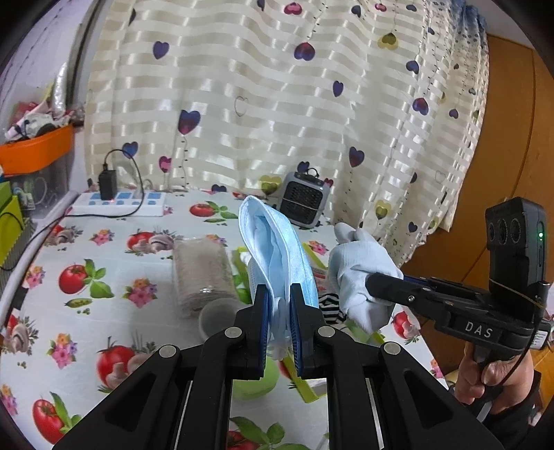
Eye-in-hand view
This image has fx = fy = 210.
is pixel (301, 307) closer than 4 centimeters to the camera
no

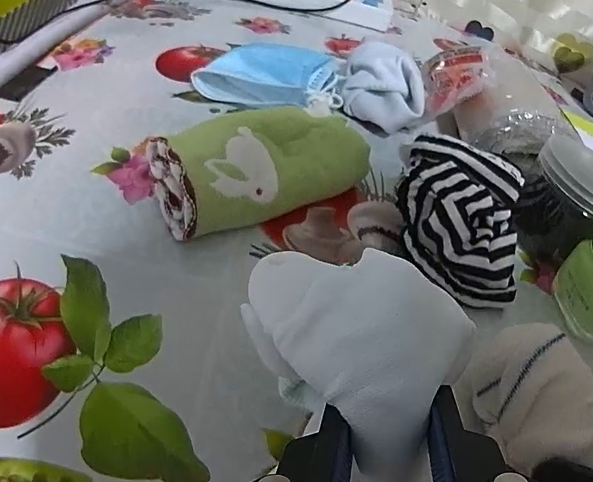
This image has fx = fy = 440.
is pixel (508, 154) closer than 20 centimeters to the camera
no

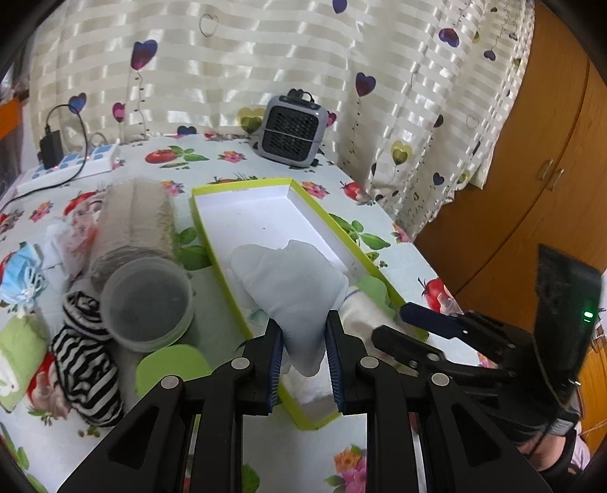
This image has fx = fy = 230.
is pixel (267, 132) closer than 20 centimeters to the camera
no

